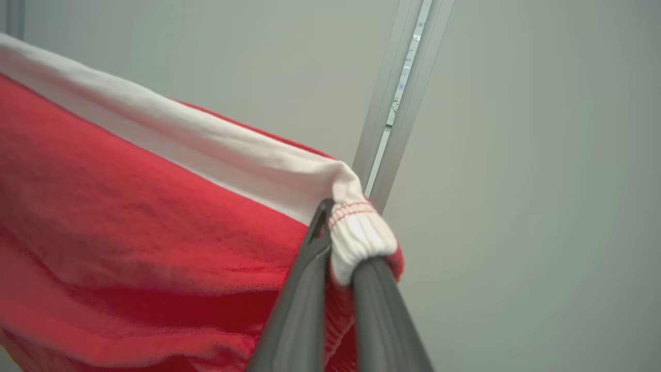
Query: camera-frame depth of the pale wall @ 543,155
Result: 41.1 cm
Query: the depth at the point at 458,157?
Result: 44.2 cm
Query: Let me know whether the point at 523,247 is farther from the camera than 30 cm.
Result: yes
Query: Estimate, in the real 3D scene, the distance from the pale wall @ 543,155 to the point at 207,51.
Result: 64.8 cm
